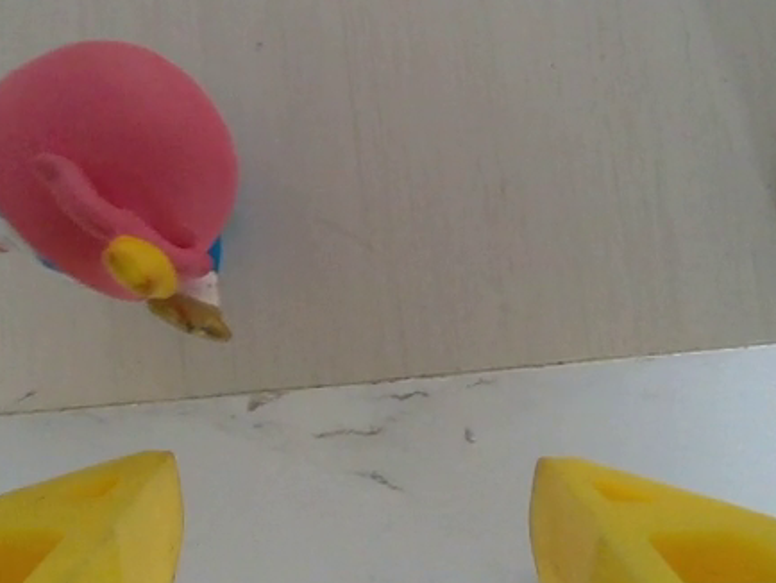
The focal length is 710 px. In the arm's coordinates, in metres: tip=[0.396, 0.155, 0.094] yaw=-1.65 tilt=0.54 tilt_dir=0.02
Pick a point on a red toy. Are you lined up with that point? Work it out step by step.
Red toy: pixel (95, 149)
Where the gripper would land: (378, 403)
Error right in the picture: about -0.024 m
Error up in the picture: about 0.040 m
Picture right, in the arm's axes = (cos(yaw), sin(yaw)) = (cos(-1.65), sin(-1.65)) = (-0.079, -0.997)
Picture up, in the arm's axes = (-sin(yaw), cos(yaw)) = (0.997, -0.079)
Move = error right * picture right + error up * picture up = -0.024 * (-0.079, -0.997) + 0.040 * (0.997, -0.079) = (0.042, 0.021) m
Target = tip + move = (0.396, 0.155) + (0.042, 0.021) = (0.438, 0.176) m
Distance to move = sqrt(0.042^2 + 0.021^2) = 0.047 m
Lined up (within 0.02 m)? 0.047 >= 0.02, so no
